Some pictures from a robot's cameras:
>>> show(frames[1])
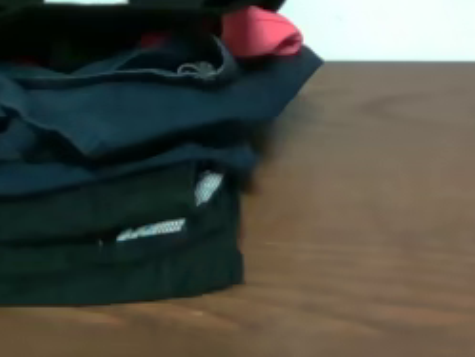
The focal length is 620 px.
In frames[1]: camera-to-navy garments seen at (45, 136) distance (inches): 13.5
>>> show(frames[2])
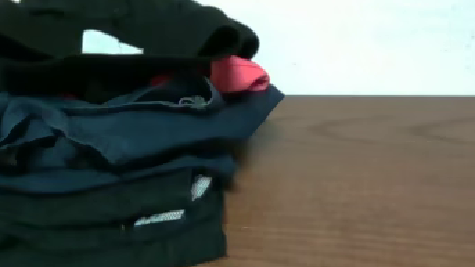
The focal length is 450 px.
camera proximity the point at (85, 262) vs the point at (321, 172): point at (85, 262)
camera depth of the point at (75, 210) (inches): 13.5
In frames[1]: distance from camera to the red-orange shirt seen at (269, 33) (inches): 16.0
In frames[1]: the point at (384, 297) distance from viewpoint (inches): 13.4
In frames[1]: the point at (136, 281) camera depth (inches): 13.5
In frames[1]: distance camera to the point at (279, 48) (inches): 16.4
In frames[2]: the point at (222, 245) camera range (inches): 13.6
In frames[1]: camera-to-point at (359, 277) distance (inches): 13.9
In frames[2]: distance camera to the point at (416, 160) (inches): 18.3
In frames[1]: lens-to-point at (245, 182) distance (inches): 17.1
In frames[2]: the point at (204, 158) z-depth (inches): 14.8
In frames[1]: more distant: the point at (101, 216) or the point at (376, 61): point at (376, 61)
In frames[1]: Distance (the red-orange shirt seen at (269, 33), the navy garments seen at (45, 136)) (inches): 6.3
